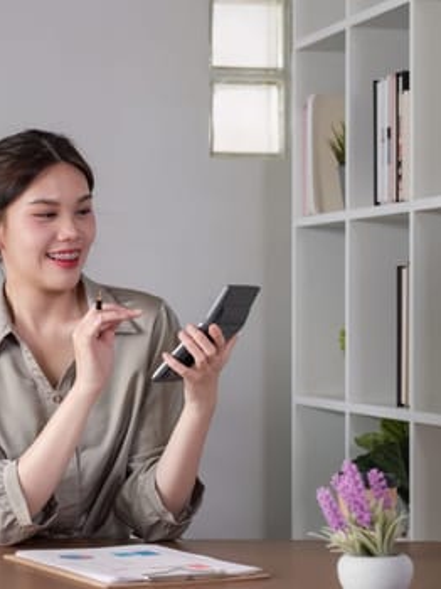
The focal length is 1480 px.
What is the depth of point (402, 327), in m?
3.326
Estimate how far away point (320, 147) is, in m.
3.629
